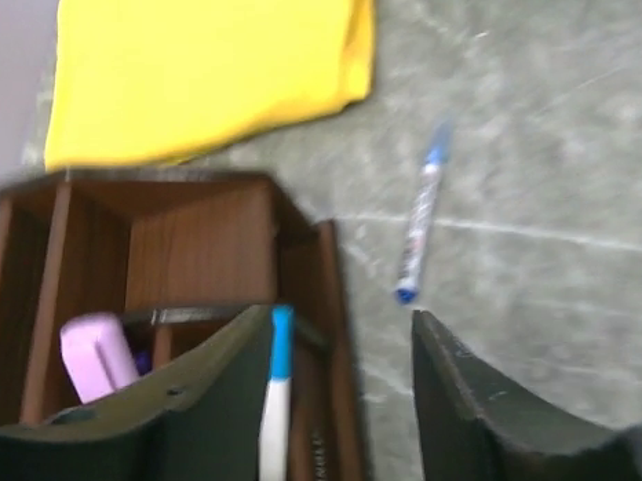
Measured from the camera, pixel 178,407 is 82mm away.
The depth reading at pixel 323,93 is 382mm.
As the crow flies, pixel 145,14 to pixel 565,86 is 365mm.
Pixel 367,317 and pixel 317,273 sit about 40mm from each other.
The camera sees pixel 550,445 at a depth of 60mm.
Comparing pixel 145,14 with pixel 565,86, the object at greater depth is pixel 145,14.
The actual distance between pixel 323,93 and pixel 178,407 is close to 327mm.
